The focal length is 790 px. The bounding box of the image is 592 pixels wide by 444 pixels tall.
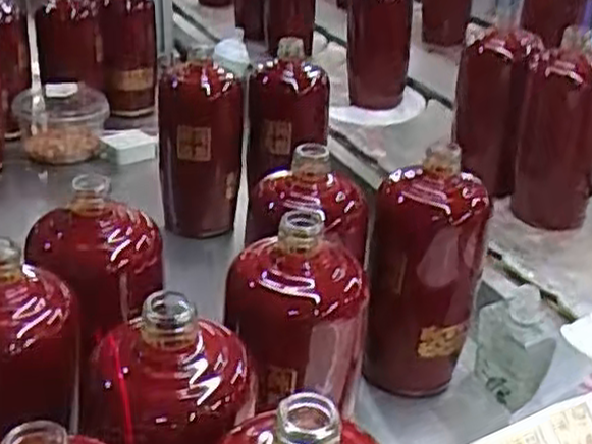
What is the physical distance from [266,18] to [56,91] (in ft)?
1.958

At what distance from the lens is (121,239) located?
1.508 feet

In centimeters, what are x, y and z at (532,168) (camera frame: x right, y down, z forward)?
(23.9, -5.4, 80.6)

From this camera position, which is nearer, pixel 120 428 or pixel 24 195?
pixel 120 428

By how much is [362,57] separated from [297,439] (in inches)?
35.96

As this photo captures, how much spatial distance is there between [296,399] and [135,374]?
8.7cm

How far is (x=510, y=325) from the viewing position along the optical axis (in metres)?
0.600

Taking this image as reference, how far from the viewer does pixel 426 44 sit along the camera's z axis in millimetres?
1473

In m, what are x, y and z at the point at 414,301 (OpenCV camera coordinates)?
(0.089, 0.060, 0.598)

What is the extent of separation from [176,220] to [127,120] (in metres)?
0.321

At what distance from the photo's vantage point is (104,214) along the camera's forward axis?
46.4 centimetres

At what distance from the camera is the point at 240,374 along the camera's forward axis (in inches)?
14.72

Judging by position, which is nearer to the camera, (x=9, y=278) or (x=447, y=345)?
(x=9, y=278)

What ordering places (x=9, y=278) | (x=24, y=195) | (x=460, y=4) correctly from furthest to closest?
1. (x=460, y=4)
2. (x=24, y=195)
3. (x=9, y=278)

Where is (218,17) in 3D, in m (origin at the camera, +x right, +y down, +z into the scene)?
(-0.159, -0.419, 1.616)

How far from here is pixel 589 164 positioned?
789 millimetres

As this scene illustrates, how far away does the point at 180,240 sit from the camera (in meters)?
0.806

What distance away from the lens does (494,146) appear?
2.796 feet

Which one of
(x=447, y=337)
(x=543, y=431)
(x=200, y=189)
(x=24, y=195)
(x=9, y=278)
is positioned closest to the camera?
(x=9, y=278)

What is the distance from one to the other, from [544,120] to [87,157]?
1.734 feet

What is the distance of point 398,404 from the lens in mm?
616

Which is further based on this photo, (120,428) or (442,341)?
(442,341)

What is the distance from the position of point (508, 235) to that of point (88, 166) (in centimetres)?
50.5
